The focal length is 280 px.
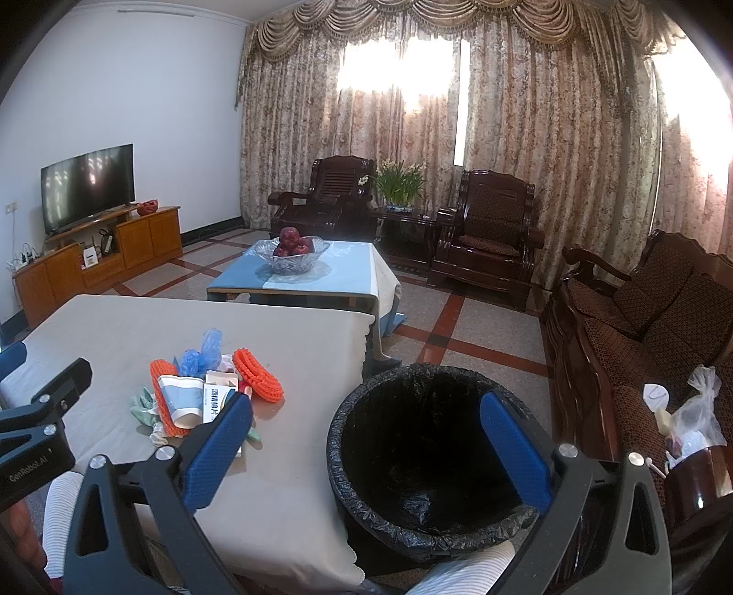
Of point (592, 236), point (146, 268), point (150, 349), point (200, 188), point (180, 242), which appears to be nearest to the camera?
point (150, 349)

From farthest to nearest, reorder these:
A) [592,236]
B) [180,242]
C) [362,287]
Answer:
[180,242]
[592,236]
[362,287]

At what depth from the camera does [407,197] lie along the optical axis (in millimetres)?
2247

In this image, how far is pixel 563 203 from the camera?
2.063m

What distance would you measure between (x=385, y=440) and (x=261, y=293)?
58.9cm

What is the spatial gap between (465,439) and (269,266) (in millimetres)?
874

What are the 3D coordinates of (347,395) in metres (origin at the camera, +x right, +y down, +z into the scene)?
(-0.035, 0.149, 0.487)

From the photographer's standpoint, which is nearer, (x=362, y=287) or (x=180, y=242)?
(x=362, y=287)

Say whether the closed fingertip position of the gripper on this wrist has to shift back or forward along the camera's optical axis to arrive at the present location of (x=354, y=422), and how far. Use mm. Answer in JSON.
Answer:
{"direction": "forward", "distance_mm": 286}

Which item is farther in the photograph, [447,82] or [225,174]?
[225,174]

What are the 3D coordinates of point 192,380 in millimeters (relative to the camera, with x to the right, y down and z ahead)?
(-279, 110, 380)

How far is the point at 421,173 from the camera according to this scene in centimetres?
219.1

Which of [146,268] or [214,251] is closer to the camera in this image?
[146,268]

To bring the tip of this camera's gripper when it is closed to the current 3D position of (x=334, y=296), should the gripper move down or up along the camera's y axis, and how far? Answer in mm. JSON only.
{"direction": "up", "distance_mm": 84}

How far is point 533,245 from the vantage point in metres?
1.733

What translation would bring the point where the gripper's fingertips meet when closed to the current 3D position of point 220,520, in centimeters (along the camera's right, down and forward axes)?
(-19.2, 23.4, 12.3)

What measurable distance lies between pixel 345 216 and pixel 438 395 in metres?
2.248

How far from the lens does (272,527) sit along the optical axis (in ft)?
0.857

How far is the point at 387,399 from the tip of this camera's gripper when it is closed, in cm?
37.7

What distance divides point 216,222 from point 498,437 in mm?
4259

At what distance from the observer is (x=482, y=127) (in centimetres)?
213.0

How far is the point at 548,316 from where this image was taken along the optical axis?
1585mm

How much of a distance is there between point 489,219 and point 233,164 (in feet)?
11.590

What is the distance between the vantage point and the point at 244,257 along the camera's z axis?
1.100 m

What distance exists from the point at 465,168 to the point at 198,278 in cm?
270.0

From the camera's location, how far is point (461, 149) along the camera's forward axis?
234.4cm

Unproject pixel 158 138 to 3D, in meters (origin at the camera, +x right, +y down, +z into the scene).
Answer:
(-2.448, -2.040, 2.139)
